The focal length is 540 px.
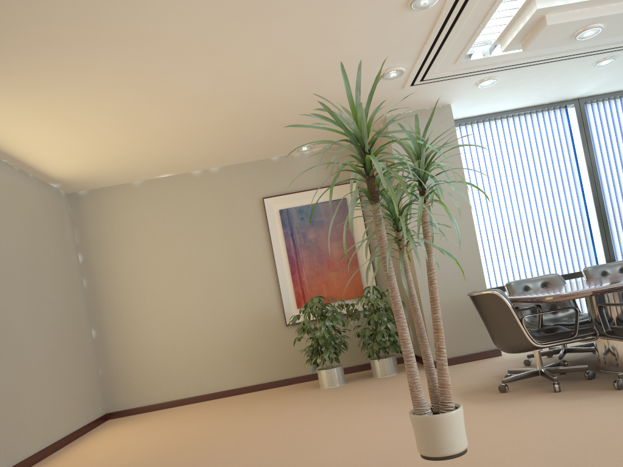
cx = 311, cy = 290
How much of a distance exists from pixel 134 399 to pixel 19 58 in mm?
4541

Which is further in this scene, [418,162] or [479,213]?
[479,213]

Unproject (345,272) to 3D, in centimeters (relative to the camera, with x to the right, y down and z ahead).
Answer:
(45, -25, 717)

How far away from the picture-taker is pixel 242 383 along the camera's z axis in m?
7.12

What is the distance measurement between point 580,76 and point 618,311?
336 centimetres

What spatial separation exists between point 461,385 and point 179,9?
12.6 ft

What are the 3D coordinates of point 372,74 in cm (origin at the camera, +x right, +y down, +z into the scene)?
(58, -205, 509)

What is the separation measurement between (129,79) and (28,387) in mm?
3065

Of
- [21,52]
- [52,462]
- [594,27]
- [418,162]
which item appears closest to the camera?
[418,162]

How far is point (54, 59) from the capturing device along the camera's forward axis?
3806 millimetres

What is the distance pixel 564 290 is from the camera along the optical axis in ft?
13.5

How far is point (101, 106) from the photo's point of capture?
15.4 ft

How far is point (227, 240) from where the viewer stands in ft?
23.5

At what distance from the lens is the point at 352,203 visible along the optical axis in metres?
2.24

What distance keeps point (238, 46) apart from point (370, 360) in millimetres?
3807

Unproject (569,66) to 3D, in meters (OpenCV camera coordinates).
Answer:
(2.82, -2.45, 5.86)

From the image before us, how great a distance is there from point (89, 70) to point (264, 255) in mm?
3523

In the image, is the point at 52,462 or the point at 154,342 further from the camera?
the point at 154,342

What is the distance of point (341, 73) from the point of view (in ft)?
16.2

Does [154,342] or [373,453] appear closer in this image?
[373,453]

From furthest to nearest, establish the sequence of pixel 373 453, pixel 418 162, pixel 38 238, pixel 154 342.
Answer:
pixel 154 342, pixel 38 238, pixel 373 453, pixel 418 162

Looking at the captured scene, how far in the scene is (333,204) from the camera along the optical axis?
7.20 meters

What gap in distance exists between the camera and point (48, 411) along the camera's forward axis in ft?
18.1
